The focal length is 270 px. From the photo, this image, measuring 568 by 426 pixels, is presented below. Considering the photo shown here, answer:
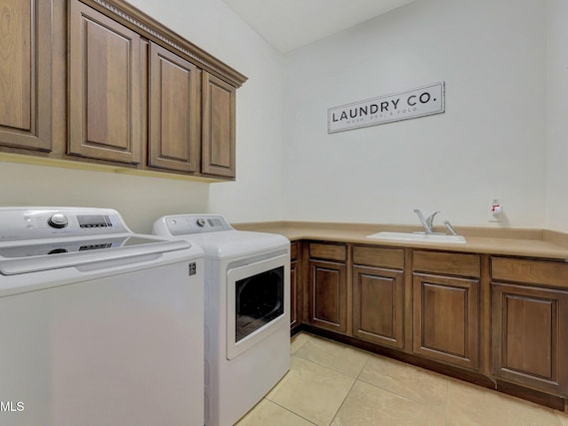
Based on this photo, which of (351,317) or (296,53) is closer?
(351,317)

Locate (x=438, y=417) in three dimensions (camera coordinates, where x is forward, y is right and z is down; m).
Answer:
(1.49, 0.84, 1.11)

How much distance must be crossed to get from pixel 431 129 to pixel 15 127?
8.97 feet

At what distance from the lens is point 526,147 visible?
2.04m

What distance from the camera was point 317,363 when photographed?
6.43 feet

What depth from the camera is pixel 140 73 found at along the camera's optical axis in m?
1.43

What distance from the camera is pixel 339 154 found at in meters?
2.82

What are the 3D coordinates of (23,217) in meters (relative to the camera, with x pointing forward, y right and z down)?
(1.07, -1.10, 0.02)

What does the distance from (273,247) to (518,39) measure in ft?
7.82

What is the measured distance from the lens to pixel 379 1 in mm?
2409

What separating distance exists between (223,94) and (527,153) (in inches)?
90.2

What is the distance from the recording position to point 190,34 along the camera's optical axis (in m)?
2.06

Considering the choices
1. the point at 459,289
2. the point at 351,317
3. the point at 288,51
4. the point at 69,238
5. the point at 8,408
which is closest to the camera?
the point at 8,408

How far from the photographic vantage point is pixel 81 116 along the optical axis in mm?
1191

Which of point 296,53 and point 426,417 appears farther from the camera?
point 296,53

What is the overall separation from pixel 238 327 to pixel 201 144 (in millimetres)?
1209

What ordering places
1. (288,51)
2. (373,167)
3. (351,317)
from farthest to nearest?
1. (288,51)
2. (373,167)
3. (351,317)

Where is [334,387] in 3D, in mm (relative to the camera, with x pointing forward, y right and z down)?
(1712, 319, 1115)

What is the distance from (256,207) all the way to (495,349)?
6.88ft

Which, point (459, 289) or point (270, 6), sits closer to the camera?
point (459, 289)

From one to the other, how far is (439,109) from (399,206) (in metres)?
0.87

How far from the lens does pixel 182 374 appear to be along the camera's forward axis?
3.60 feet

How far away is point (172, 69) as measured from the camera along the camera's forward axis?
1.60m
